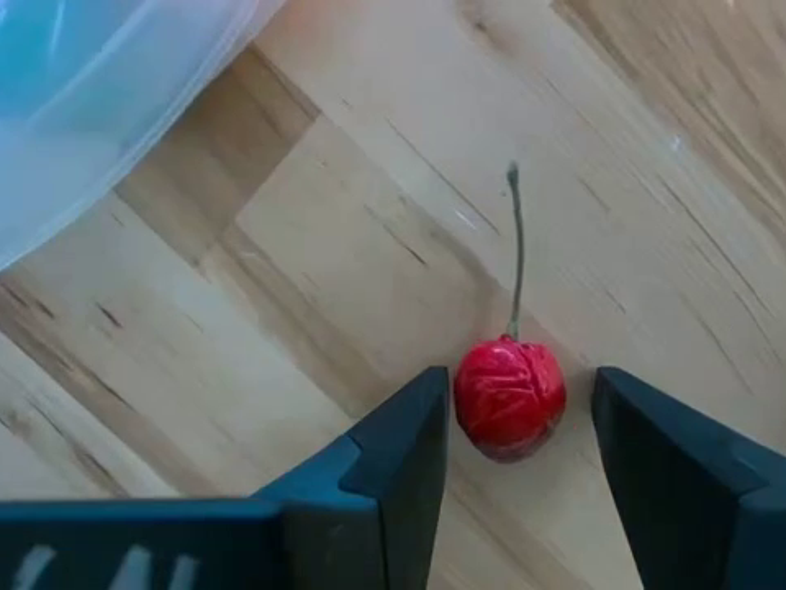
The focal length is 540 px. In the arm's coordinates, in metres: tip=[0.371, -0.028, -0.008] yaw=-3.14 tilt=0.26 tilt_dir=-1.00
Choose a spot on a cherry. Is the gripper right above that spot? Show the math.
Cherry: pixel (508, 395)
Spot straight below the gripper: (525, 389)
Error right in the image ~ -0.003 m
Error up in the image ~ 0.003 m
Image right, in the arm's axes = (cos(yaw), sin(yaw)) = (cos(-3.14), sin(-3.14)) = (-1.000, -0.002)
Image up, in the arm's axes = (-sin(yaw), cos(yaw)) = (0.002, -1.000)
Move = error right * image right + error up * image up = -0.003 * (-1.000, -0.002) + 0.003 * (0.002, -1.000) = (0.003, -0.003) m
Target = tip + move = (0.371, -0.028) + (0.003, -0.003) = (0.374, -0.031) m
Distance to move = sqrt(0.003**2 + (-0.003)**2) = 0.004 m
Lined up (within 0.02 m)? 0.004 < 0.02, so yes
